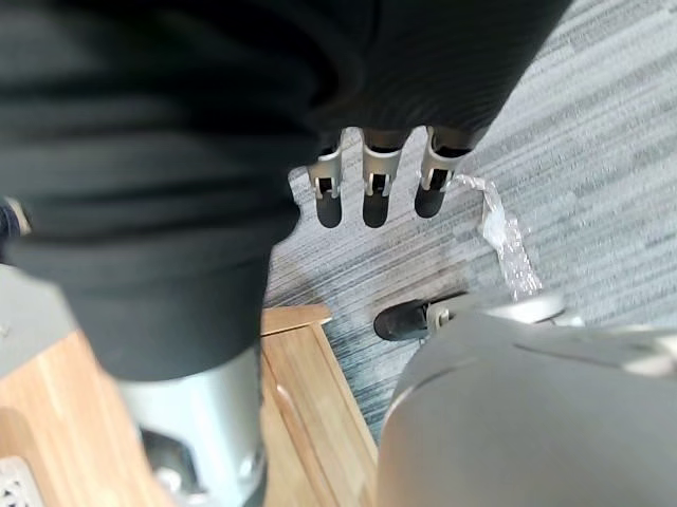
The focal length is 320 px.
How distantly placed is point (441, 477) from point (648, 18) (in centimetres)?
80.7

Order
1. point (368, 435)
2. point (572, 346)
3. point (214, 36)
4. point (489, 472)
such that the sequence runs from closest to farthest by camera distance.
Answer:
point (214, 36)
point (489, 472)
point (572, 346)
point (368, 435)

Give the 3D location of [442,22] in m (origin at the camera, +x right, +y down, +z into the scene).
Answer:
(0.020, -0.044, 0.058)

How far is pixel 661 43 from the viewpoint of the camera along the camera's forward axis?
19.90 inches

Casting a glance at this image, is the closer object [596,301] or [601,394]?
[601,394]

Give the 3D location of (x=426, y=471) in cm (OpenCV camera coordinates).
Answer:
(3.3, 7.1, 11.0)

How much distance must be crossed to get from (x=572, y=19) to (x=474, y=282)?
483mm

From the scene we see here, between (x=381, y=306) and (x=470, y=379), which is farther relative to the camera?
(x=381, y=306)

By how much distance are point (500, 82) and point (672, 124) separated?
69.1 cm

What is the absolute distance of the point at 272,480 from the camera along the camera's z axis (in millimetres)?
309

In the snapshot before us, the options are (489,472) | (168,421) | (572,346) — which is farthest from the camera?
(572,346)

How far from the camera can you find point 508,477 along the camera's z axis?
8.9cm

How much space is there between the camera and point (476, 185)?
56.4cm

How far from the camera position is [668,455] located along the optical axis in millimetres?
73

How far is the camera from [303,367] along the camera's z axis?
0.45m

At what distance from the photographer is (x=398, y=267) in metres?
0.59

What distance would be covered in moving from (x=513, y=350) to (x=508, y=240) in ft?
1.57

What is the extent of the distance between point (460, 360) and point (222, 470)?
0.378 feet

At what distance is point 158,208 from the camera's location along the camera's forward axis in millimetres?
49

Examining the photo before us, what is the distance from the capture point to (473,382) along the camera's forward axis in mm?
132

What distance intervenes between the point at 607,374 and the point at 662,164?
0.63 metres

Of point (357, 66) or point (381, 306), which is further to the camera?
point (381, 306)

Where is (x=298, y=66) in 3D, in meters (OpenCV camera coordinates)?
(-0.005, -0.032, 0.051)
